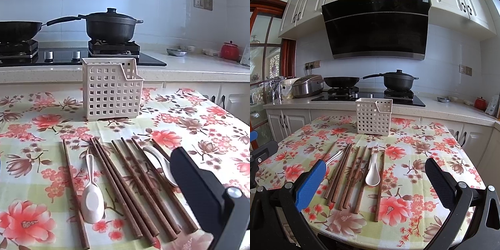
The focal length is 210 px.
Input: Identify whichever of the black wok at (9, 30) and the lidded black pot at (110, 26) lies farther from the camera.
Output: The lidded black pot
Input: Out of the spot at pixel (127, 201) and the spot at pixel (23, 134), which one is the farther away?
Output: The spot at pixel (23, 134)
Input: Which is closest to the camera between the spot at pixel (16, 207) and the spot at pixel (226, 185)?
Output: The spot at pixel (16, 207)
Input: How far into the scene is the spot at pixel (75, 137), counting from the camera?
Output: 17.4 inches
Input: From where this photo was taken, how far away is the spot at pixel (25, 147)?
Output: 15.1 inches
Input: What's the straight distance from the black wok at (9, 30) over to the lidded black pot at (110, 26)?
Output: 16.4 inches
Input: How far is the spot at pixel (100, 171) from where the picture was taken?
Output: 13.9 inches
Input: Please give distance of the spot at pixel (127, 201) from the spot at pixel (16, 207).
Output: 6.4 inches
